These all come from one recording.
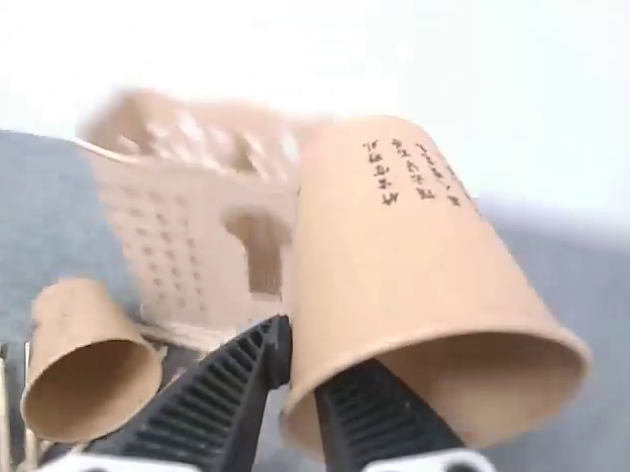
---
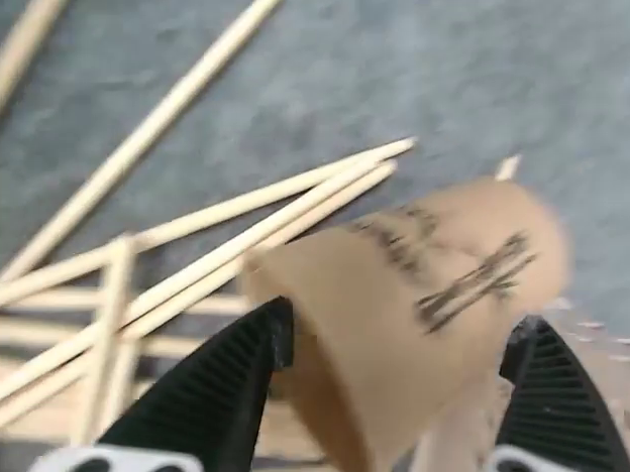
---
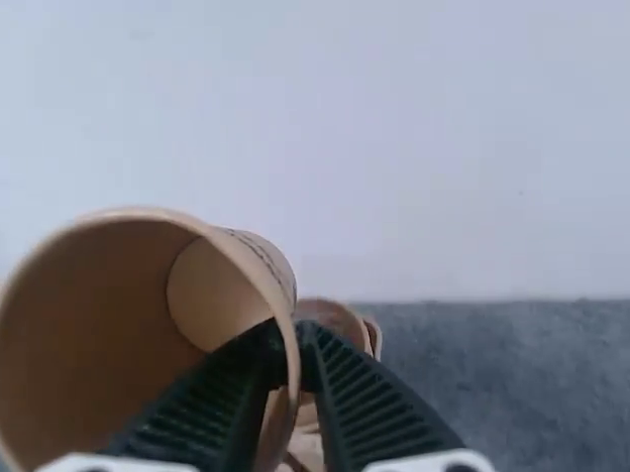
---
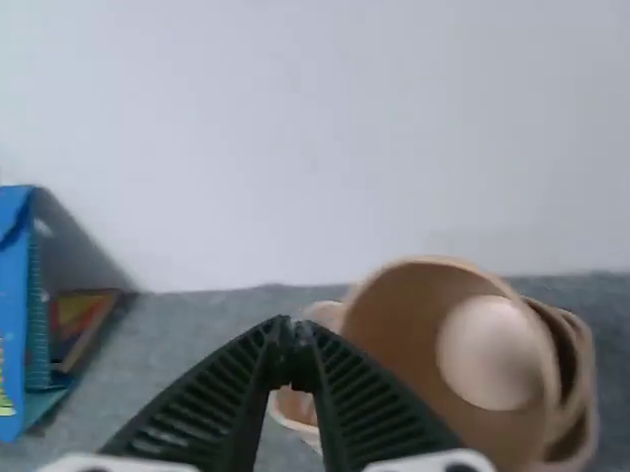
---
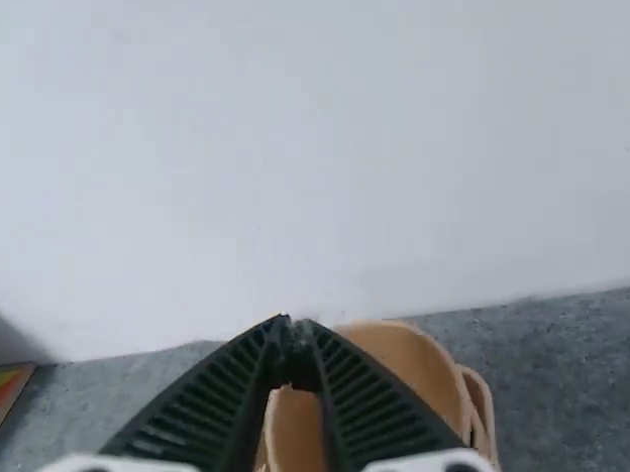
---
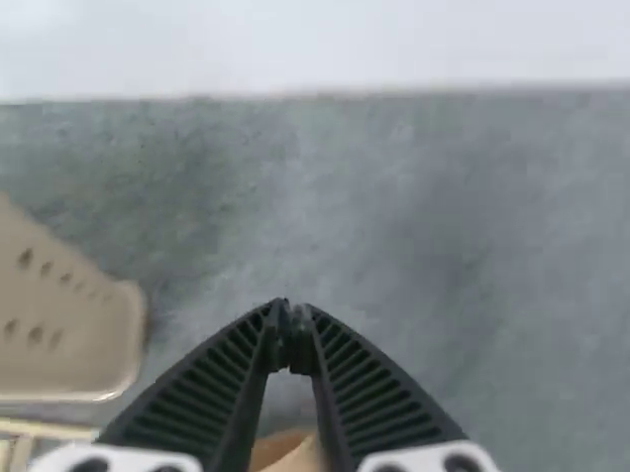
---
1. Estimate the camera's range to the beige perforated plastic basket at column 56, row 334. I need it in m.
0.19
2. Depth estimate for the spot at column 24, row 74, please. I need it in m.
0.31
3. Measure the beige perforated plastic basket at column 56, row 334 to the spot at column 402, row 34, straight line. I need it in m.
0.26
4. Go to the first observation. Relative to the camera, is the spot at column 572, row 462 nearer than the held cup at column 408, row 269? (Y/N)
N
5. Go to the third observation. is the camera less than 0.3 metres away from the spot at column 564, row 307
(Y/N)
N
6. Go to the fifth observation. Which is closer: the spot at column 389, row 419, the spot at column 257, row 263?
spot at column 389, row 419
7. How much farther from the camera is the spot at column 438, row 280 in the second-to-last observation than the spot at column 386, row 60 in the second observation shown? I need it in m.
0.21
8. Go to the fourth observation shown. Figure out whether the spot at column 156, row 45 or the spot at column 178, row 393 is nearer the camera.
spot at column 178, row 393
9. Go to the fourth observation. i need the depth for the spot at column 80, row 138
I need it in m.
0.43
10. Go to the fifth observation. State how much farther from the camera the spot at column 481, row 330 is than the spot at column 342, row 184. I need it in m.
0.05
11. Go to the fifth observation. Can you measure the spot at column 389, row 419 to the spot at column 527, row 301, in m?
0.32
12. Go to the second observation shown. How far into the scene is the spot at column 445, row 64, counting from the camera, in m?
0.17
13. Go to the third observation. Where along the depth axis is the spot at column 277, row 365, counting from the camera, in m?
0.12
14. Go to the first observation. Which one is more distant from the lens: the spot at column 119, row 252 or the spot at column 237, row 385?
spot at column 119, row 252
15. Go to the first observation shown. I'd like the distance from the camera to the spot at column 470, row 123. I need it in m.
0.42
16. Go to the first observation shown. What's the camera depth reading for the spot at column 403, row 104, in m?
0.42
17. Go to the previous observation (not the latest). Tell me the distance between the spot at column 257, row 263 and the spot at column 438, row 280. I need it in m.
0.15
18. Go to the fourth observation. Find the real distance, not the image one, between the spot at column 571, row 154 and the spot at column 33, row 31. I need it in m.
0.41
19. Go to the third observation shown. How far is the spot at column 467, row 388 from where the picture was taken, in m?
0.39
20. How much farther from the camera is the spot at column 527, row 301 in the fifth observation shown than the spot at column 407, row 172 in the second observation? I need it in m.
0.19
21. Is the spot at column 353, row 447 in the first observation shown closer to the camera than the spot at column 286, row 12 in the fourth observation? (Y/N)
Y
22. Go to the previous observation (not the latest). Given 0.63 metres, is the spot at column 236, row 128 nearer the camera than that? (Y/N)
Y
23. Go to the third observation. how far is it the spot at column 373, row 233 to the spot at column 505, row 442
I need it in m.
0.20
